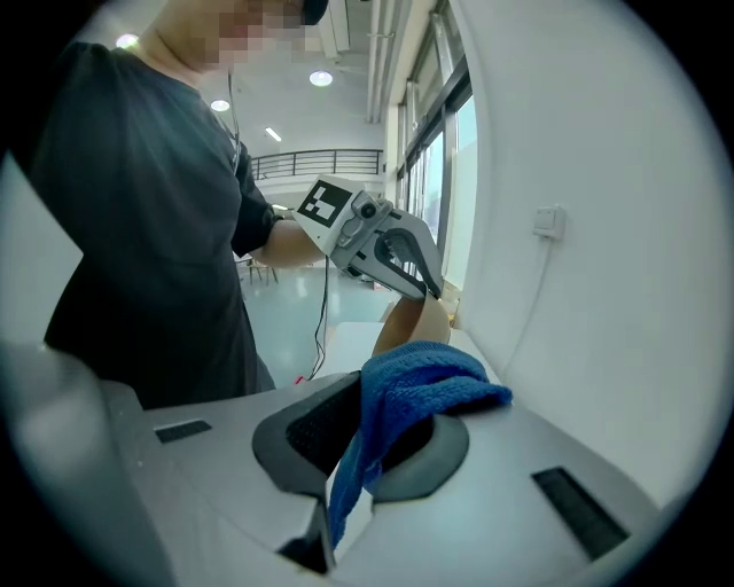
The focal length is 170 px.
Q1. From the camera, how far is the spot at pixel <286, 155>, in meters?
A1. roughly 3.815 meters

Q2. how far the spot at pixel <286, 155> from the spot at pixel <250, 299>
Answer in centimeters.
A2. roughly 403.6 centimeters

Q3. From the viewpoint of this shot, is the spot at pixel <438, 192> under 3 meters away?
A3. yes

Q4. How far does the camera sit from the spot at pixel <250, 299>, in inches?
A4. roughly 107.4 inches

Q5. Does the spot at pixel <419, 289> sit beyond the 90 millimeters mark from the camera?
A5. yes

